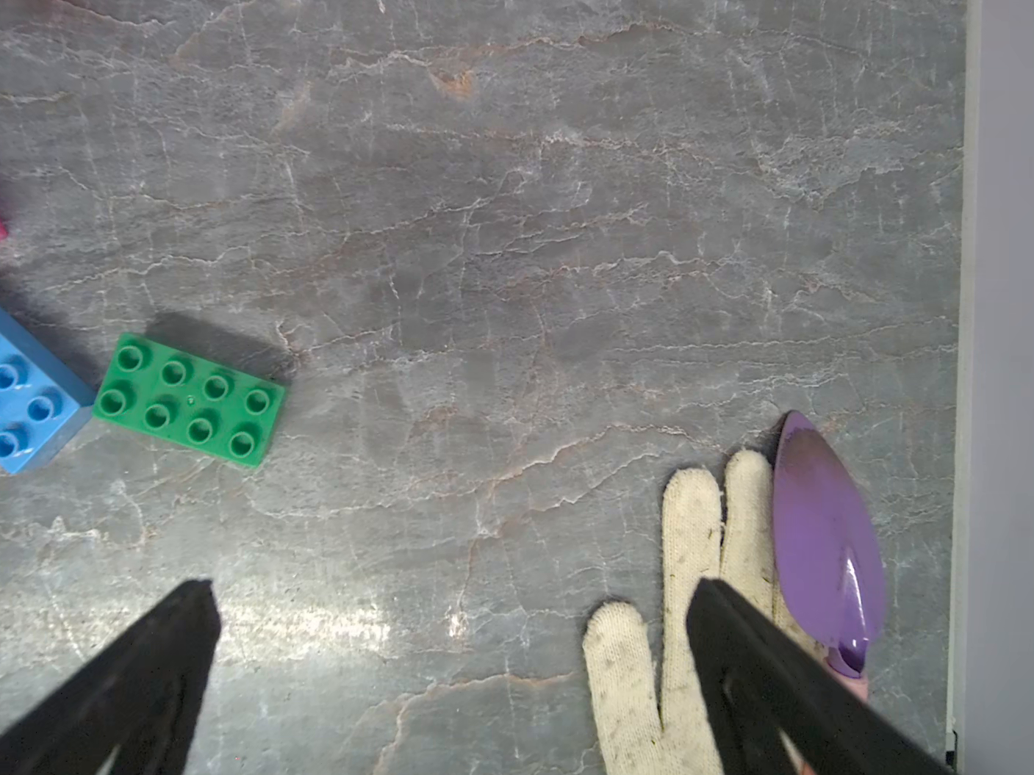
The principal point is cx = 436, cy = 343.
Compute the position of the white glove relative to the camera in cm. Axis convention: x right, y down, z forward.
=> 9.9, 18.4, 23.5
